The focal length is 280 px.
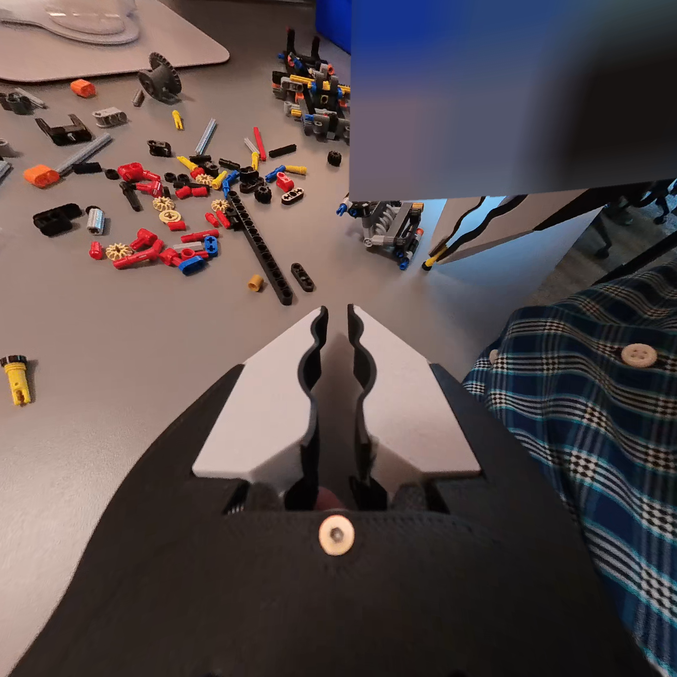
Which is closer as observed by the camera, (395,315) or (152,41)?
(395,315)

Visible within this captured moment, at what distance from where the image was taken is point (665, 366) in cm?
10.1

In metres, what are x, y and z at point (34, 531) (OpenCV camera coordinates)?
(-0.113, 0.072, 0.105)

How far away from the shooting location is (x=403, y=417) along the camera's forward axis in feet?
0.25

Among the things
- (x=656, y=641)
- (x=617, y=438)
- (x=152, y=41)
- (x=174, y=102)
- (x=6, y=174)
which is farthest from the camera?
(x=152, y=41)

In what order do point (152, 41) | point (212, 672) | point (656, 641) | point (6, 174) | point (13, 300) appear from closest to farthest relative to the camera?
1. point (212, 672)
2. point (656, 641)
3. point (13, 300)
4. point (6, 174)
5. point (152, 41)

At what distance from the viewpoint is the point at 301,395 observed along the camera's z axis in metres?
0.08

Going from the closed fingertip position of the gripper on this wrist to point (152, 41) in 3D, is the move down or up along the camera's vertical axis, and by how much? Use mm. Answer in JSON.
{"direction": "up", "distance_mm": 298}

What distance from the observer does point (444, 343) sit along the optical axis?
19.7cm

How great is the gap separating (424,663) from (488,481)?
3.4cm

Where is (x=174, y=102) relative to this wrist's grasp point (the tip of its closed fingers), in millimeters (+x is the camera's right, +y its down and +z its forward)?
(-151, -200, 108)

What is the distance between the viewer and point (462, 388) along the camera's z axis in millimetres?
85

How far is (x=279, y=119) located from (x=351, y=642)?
370 mm

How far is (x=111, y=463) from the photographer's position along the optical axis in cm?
12.1

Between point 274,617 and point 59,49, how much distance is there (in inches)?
17.17

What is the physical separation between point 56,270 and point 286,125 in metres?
0.24

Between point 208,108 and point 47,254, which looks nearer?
point 47,254

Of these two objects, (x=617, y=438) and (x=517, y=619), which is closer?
(x=517, y=619)

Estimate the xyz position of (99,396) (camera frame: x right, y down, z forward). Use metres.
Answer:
(-0.111, 0.027, 0.132)

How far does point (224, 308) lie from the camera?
17.0 cm

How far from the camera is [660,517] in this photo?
8.7cm

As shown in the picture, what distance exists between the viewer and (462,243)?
0.20 m

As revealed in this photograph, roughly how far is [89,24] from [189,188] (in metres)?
0.24

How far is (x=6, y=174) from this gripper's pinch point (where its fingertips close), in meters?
0.23

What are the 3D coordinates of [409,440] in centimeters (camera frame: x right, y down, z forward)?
(1.7, 2.5, 7.0)

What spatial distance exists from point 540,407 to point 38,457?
0.680ft

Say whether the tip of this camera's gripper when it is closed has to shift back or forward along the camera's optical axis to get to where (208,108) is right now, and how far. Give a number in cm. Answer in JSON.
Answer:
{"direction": "forward", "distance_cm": 11.8}
